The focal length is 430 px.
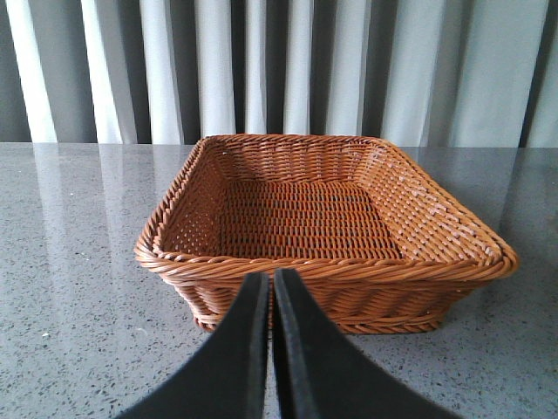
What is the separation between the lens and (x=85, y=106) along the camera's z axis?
76.6 cm

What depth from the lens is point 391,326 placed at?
0.30 meters

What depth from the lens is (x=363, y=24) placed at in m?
0.70

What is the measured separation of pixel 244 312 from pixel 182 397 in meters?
0.03

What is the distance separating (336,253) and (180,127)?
1.545ft

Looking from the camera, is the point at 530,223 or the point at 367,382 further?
the point at 530,223

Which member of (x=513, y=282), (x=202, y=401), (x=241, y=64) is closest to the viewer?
(x=202, y=401)

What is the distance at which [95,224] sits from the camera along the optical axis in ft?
1.49

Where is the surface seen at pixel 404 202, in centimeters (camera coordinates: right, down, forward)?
(12.4, 1.2, 42.8)

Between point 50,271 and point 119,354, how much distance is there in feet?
0.44

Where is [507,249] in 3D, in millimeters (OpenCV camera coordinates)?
(148, 38, 279)

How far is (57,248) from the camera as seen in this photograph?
1.327 ft

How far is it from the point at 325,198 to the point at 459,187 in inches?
8.39

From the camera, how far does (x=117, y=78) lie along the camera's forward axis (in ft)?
2.37

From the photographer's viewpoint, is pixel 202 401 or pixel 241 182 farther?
pixel 241 182

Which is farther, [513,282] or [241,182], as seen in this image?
[241,182]

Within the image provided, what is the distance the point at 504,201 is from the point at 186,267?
0.45 meters

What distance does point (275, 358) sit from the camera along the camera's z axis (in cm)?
10.6

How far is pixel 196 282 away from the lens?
0.26 meters

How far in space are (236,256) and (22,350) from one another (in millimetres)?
170

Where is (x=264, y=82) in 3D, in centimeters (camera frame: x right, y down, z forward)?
(-2.6, -18.7, 74.4)

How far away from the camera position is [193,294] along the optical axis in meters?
0.28

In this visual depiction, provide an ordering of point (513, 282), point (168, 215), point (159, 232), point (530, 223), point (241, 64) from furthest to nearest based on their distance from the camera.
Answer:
point (241, 64), point (530, 223), point (513, 282), point (168, 215), point (159, 232)
